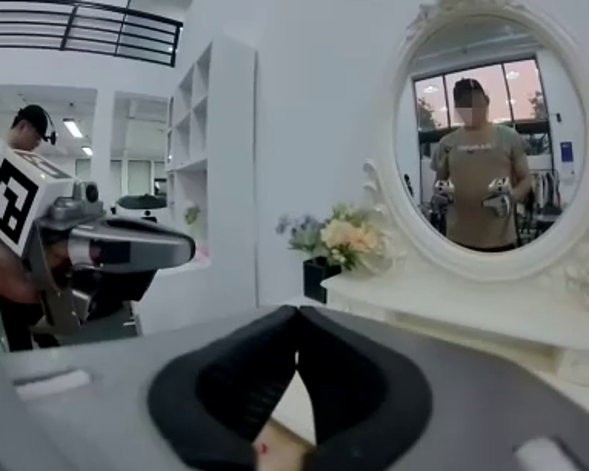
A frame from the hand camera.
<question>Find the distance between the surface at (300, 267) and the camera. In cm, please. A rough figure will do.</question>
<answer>Roughly 100 centimetres.</answer>
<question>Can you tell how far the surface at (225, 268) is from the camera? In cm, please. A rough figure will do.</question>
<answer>Roughly 118 centimetres.</answer>
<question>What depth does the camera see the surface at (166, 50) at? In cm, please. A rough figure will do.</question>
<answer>Roughly 253 centimetres.</answer>
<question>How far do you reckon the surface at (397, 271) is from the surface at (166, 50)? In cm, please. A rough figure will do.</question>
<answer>Roughly 404 centimetres.</answer>
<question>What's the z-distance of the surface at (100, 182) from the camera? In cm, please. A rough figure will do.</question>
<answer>Roughly 229 centimetres.</answer>
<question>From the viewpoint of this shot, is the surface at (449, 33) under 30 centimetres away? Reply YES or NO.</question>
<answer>NO.</answer>
